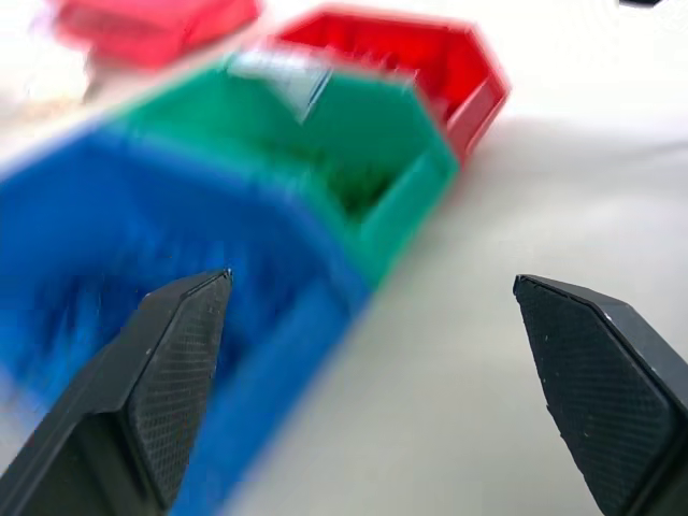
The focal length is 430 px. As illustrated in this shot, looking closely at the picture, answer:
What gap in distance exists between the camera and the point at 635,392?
62 millimetres

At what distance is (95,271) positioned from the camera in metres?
0.235

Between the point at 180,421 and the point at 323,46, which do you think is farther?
the point at 323,46

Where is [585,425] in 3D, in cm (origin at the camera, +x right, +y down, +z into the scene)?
(4.2, 2.9, 7.3)

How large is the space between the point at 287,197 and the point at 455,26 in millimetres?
249

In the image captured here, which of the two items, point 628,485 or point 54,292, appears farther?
point 54,292

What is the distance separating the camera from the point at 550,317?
0.086 m

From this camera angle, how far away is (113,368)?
0.060 metres

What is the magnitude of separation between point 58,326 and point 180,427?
19.0cm

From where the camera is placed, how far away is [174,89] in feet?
0.860

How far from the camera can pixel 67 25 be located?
0.574 metres

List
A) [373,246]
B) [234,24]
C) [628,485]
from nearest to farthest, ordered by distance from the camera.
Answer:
[628,485]
[373,246]
[234,24]

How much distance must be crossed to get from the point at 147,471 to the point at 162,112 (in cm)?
24.5

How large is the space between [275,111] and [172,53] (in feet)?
1.022

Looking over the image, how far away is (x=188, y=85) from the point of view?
26.7 centimetres

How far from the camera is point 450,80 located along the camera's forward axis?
34.2 centimetres

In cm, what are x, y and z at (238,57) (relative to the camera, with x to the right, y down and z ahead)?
(-7.1, -13.8, 28.7)

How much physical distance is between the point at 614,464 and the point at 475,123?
261 millimetres

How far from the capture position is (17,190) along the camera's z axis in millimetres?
200

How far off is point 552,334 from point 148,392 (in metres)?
0.075

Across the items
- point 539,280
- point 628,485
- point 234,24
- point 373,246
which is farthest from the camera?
point 234,24

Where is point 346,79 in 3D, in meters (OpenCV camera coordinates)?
(0.002, -0.110, 0.258)

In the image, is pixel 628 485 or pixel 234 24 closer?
pixel 628 485
